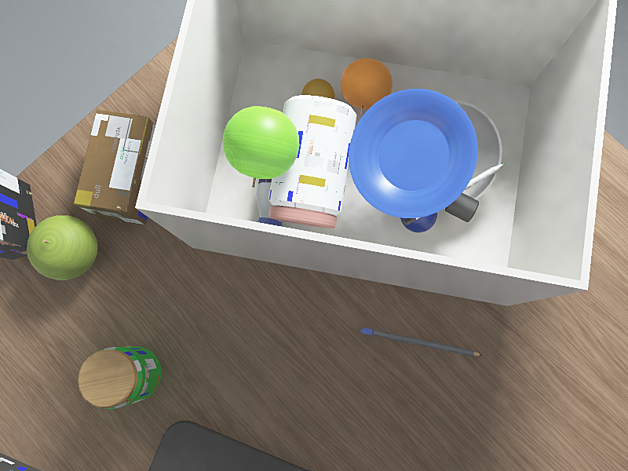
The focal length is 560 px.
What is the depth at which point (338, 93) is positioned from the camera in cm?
75.1

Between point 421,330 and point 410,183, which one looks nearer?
point 410,183

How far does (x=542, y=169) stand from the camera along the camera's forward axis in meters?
0.635

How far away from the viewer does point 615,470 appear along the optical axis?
0.659 metres

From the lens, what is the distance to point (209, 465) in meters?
0.662

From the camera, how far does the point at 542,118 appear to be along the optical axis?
669 mm

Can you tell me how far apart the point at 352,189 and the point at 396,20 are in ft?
0.683

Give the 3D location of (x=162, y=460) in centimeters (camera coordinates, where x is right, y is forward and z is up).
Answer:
(-17.9, 66.4, -26.4)

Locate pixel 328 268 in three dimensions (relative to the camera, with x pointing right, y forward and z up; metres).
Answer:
(0.017, 0.670, -0.040)

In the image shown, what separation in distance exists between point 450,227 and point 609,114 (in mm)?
1032

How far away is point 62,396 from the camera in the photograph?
69.0 centimetres

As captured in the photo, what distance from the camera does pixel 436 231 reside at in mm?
714

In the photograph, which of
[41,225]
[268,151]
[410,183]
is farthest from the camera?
[41,225]

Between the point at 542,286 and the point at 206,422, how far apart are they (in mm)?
418

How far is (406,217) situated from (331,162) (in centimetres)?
10.0

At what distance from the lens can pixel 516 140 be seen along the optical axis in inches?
28.86

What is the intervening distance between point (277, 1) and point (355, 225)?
0.936 feet

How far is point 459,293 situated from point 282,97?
342 mm

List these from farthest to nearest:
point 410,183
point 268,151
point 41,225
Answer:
point 41,225, point 410,183, point 268,151

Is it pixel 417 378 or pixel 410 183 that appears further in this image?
pixel 417 378

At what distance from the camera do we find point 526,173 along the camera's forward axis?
694 mm

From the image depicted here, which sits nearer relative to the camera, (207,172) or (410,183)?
(410,183)

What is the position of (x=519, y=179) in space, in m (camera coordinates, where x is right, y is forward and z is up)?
(0.262, 0.720, 0.072)
